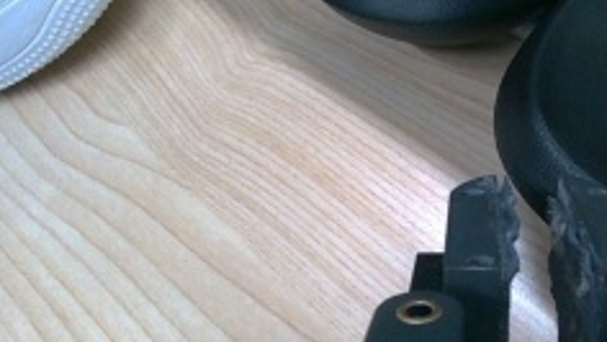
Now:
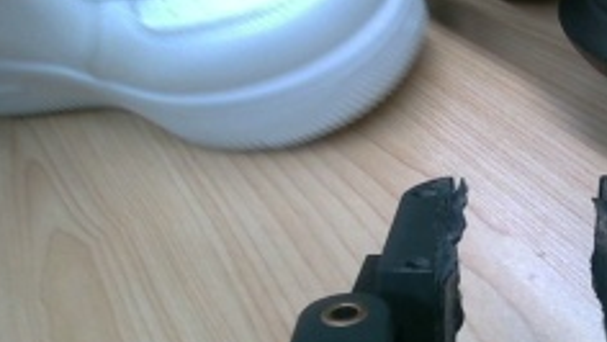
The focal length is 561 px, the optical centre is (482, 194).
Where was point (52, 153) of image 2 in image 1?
out of view
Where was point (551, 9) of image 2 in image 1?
[479, 60]
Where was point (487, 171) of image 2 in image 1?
hidden
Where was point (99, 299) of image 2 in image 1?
out of view
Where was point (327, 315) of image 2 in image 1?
on the gripper
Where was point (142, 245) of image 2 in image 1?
out of view
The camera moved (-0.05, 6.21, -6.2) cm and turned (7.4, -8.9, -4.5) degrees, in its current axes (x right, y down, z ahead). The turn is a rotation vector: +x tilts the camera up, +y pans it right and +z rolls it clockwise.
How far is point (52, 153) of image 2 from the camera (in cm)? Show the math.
Same point in image 1: out of view, so can't triangulate
Depth by eye ≈ 26.8 cm
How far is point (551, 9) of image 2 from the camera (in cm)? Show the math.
Same point in image 1: (479, 60)
Lens distortion: small
Without the rotation = (479, 60) rotated by (-7.4, 8.9, 4.5) degrees = (574, 137)
Shift in y = 137 - 9 = 128 px
Pixels from centre = 137 - 194 = -57 px
Depth = (focal length * move down - pixels from centre * move ahead) / shift = (561 * 6.21 - (-57) * (-6.2)) / 128 = (3483.81 - 353.4) / 128 = 3130.41 / 128 = 24.5 cm
